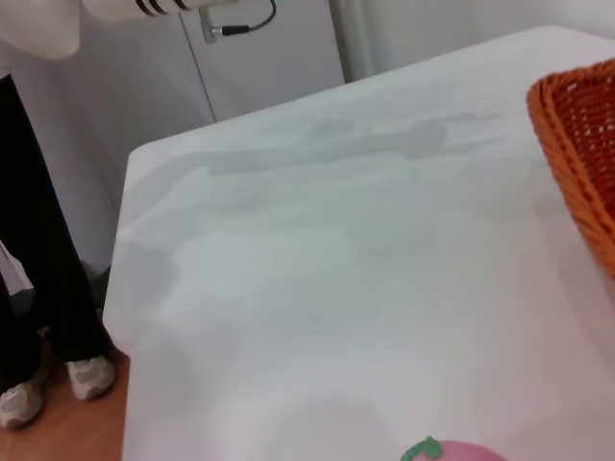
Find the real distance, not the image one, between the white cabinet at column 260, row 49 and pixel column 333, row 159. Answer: Approximately 104.7 cm.
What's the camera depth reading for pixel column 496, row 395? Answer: Estimated at 32.2 cm.
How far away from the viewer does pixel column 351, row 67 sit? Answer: Maybe 167.4 cm.
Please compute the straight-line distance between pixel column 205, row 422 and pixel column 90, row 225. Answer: That's roughly 186.3 cm.
